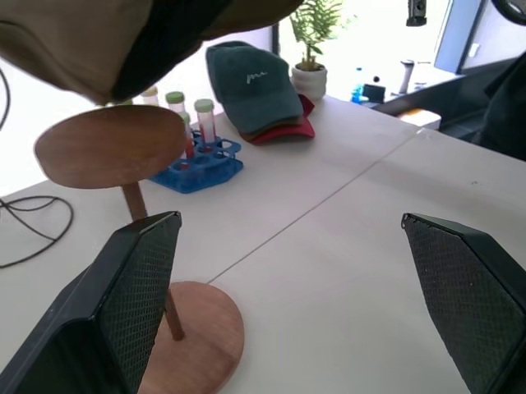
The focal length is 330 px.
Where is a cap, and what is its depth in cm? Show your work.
Location: (255, 90)
Opposite edges: (216, 95), (288, 70)
Size in the image = sqrt((288 - 216)**2 + (95 - 70)**2) = 76 px
Real size ~ 17.2 cm
Distance = focal length * real size / size in the image = 330 * 17.2 / 76 = 74.7 cm
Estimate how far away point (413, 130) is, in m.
0.736
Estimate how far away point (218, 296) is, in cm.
38.5
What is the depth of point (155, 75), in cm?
15.5
